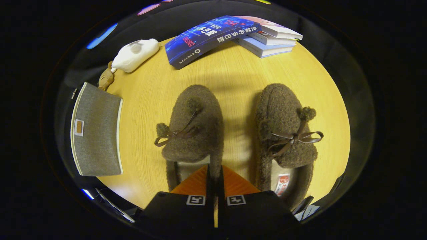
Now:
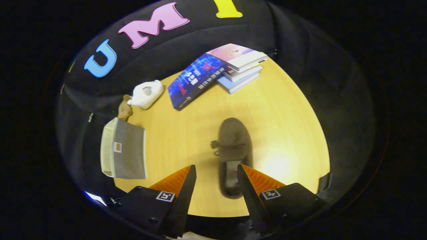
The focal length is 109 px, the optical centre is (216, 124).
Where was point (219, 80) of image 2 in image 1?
[245, 39]
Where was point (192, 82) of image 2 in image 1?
[208, 34]
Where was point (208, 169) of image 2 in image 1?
hidden
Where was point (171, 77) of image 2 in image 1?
[172, 37]
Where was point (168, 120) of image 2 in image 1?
[156, 84]
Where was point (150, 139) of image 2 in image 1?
[127, 113]
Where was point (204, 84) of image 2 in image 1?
[226, 37]
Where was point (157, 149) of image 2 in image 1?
[135, 129]
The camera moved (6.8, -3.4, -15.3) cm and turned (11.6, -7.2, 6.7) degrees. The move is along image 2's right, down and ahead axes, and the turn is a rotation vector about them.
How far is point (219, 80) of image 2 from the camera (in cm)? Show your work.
Same point in image 1: (245, 39)
Lens distortion: too large to triangulate
Depth by eye ≈ 39.1 cm
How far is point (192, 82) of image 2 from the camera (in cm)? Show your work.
Same point in image 1: (208, 34)
Lens distortion: too large to triangulate
Depth by eye ≈ 37.9 cm
